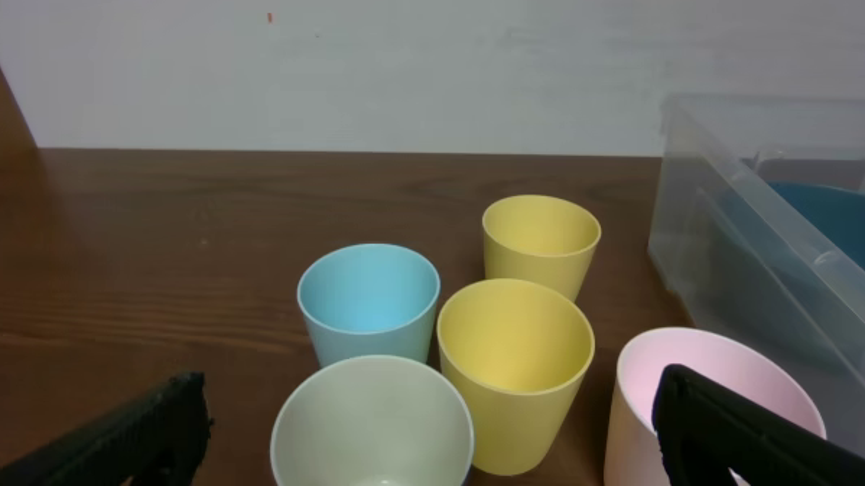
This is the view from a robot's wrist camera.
(1) The container at 773,289 never gets reached by a sideways scan starting at the image centre if the scan goes which way, right or left?
Options: right | left
Solution: left
(2) If this photo were rotated 180 degrees, would the pink cup at 722,358 end up right of centre?
Options: no | yes
Solution: no
